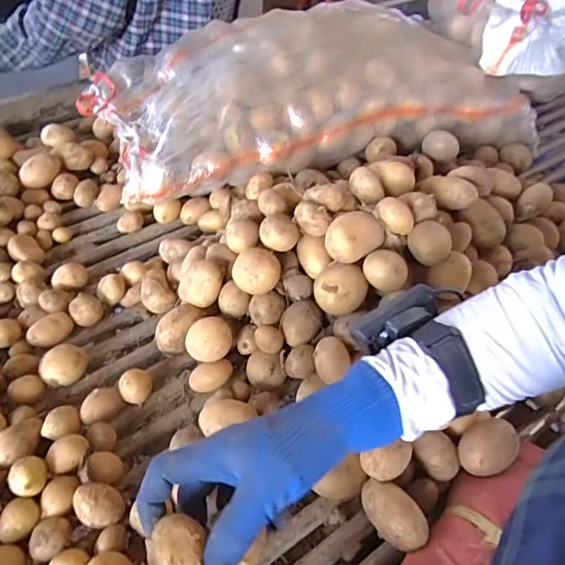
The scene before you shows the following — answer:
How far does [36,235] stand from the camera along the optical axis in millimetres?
647

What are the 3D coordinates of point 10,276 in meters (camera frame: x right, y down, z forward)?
(-0.341, -0.006, 0.585)

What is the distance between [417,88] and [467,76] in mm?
94

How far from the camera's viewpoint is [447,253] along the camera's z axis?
51.0 cm

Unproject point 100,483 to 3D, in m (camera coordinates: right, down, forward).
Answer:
(-0.164, 0.181, 0.426)

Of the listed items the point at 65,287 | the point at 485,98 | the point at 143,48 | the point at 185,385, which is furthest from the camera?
the point at 143,48

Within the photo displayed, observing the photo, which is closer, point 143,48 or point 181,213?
point 181,213

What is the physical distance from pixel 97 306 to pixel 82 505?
230 mm

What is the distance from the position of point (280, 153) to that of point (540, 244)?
13.86 inches

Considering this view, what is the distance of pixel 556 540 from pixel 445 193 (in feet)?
1.41

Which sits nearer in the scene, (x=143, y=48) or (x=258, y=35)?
(x=258, y=35)

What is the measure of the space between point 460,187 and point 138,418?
452mm

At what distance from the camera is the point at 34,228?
0.65 m

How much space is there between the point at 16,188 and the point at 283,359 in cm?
47.3

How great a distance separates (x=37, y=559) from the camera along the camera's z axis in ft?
1.28

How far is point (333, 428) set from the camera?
31.7 cm

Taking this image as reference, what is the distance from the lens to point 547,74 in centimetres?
73.6

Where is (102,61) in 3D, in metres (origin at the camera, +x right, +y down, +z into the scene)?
(-0.347, -0.424, 0.906)

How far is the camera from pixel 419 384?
0.33 m

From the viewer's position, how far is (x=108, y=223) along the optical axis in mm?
690

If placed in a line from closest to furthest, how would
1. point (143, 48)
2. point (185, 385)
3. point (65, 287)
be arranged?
point (185, 385) < point (65, 287) < point (143, 48)

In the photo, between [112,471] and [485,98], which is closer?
[112,471]

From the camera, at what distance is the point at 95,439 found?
0.46 m
